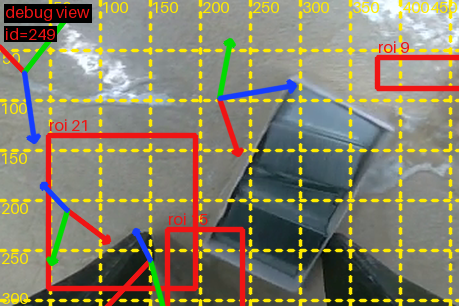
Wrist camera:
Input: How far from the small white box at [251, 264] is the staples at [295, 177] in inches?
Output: Around 1.2 inches.
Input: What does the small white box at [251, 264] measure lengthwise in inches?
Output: Around 2.3 inches.
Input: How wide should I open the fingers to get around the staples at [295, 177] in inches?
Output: Around 1.3 inches.
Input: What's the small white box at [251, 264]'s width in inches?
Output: Around 1.3 inches.
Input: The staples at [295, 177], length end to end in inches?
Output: Around 2.3 inches.
